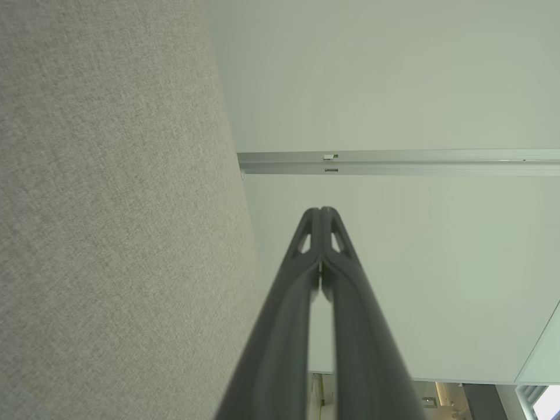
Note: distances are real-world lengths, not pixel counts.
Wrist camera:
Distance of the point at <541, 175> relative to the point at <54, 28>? 84.5 cm
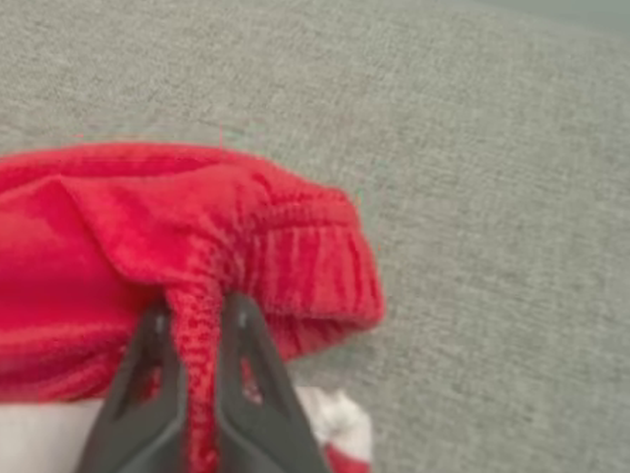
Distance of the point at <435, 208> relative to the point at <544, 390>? 3.5 cm
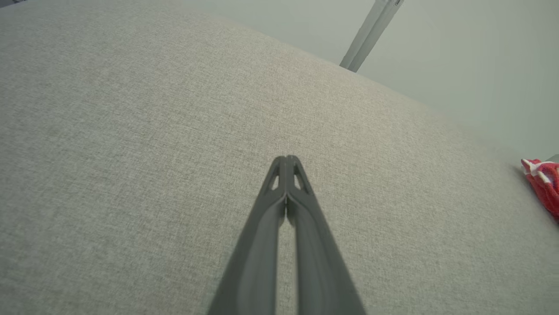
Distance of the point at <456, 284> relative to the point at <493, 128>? 99.7 cm
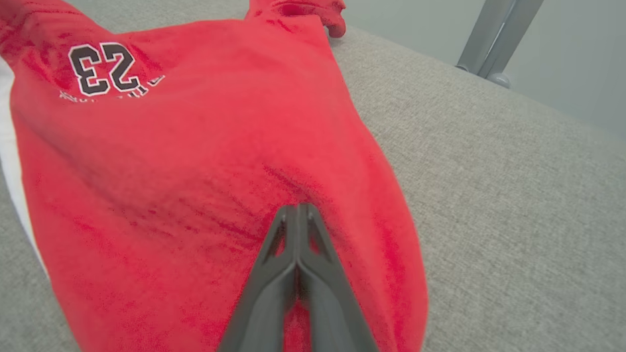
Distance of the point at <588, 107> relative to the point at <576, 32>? 10.9 cm
